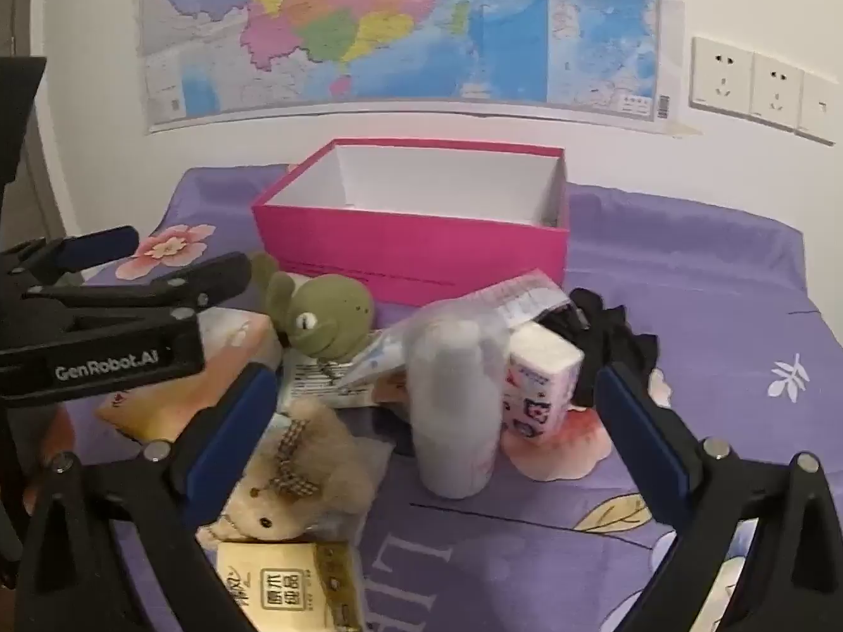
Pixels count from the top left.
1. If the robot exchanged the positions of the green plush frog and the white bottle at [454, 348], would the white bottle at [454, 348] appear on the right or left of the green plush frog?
left
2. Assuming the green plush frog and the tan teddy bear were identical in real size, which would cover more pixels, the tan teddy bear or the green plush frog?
the tan teddy bear
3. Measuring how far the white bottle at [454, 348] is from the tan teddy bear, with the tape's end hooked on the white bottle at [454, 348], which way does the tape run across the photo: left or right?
left
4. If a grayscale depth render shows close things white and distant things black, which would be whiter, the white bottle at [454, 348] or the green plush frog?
the white bottle
